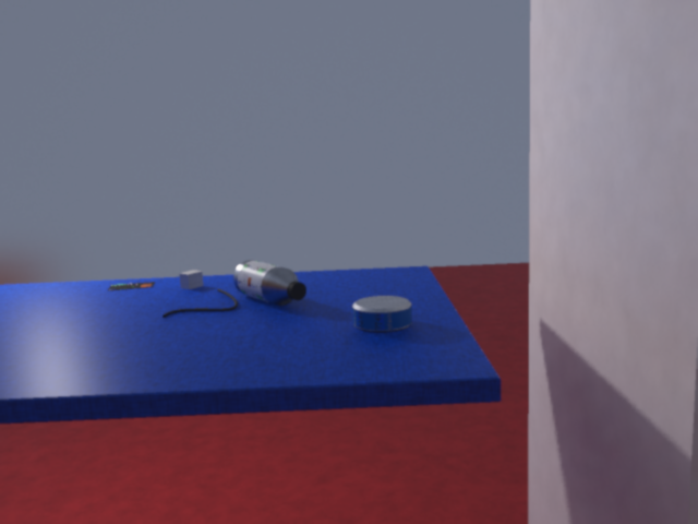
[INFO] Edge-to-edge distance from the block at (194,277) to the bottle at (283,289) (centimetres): 13 centimetres
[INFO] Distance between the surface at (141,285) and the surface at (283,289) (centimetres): 39 centimetres
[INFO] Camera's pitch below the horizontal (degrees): 10°
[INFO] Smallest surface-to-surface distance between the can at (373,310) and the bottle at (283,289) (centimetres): 12 centimetres
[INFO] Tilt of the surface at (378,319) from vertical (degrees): 0°
